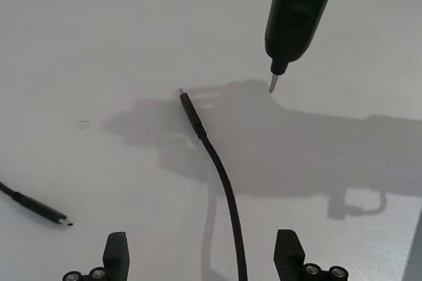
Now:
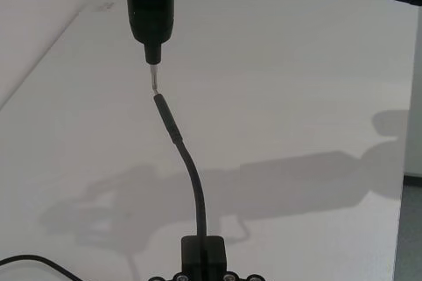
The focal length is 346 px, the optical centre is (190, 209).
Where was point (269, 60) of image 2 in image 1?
out of view
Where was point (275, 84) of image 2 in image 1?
out of view
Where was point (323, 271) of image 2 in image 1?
[330, 239]
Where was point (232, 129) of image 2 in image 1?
[245, 37]
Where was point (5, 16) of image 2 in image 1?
out of view
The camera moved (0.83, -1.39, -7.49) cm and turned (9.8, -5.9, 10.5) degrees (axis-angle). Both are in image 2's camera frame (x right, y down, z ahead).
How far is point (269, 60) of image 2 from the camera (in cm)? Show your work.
In image 1: out of view, so can't triangulate
Depth by eye ~ 43.7 cm
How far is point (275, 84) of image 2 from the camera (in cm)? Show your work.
In image 1: out of view, so can't triangulate
Depth by eye ~ 41.0 cm
